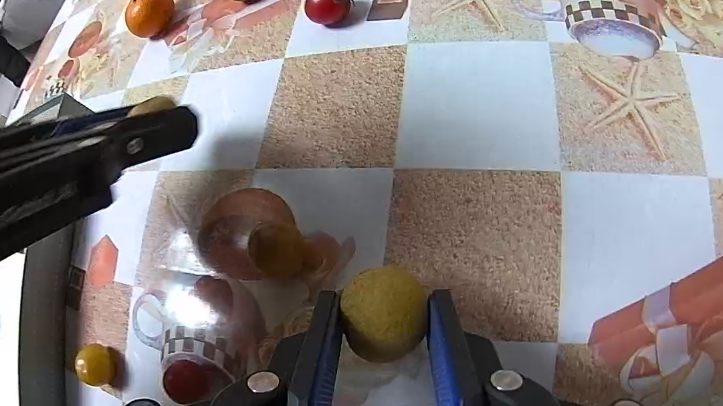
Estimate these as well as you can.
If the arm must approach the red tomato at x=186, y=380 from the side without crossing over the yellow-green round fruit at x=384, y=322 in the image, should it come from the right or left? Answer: left
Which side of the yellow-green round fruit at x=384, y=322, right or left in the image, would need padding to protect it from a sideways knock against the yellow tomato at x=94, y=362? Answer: left
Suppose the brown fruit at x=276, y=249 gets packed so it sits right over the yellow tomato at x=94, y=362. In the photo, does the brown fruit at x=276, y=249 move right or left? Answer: left
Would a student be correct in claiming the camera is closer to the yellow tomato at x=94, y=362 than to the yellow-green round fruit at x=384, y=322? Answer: no
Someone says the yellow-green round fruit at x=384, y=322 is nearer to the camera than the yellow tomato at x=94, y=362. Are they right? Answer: yes
